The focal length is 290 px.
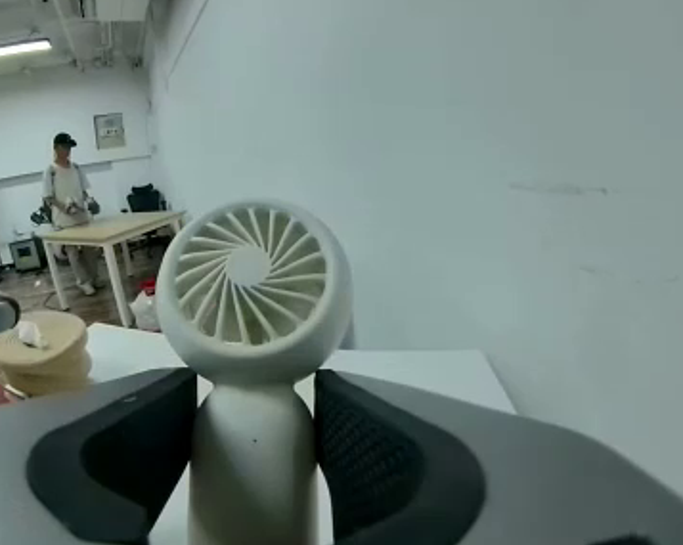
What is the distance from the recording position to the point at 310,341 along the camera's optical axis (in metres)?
0.101

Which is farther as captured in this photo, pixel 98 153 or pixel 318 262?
pixel 98 153

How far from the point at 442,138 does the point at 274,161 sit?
0.696m

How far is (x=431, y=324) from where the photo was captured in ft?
2.311

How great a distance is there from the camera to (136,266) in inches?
119.81

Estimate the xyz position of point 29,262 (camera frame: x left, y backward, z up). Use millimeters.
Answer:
(4615, -2821, -34)

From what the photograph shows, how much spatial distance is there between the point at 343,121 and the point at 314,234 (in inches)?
28.72

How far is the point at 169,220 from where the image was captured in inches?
88.42

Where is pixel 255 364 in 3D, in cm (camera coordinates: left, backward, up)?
(2.8, -9.5, -3.2)

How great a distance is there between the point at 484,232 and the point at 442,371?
0.864ft

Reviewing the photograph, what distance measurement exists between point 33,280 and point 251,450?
471.1cm

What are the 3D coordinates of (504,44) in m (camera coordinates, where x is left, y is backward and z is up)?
(-0.300, -0.398, 0.363)

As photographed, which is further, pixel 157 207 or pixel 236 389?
pixel 157 207

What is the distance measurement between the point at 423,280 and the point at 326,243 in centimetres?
61.0

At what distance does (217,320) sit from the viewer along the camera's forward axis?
93 mm

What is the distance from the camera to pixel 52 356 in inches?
12.46

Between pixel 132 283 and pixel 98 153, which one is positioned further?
pixel 98 153

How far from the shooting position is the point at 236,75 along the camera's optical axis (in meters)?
1.103

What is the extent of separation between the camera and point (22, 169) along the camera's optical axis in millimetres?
2513

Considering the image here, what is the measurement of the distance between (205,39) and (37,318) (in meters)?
1.761

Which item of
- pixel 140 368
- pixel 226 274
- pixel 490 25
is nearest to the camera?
pixel 226 274

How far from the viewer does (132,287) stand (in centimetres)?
250.3

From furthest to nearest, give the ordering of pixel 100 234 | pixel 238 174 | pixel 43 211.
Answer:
pixel 43 211 > pixel 100 234 > pixel 238 174
